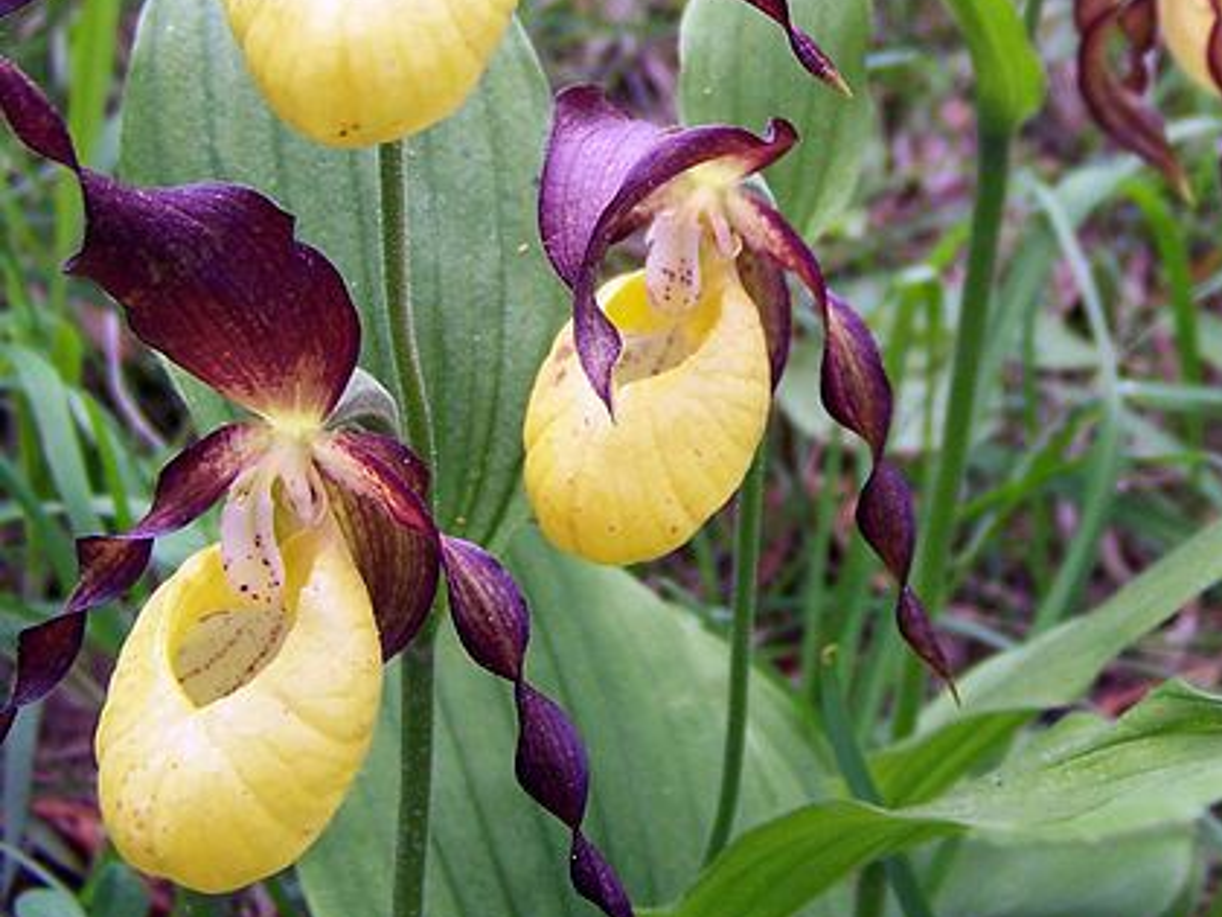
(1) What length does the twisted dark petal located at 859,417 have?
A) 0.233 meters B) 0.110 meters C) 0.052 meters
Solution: C
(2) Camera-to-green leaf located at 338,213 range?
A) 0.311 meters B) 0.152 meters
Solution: A
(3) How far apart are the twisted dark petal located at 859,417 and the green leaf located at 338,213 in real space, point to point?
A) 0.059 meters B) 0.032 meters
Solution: A
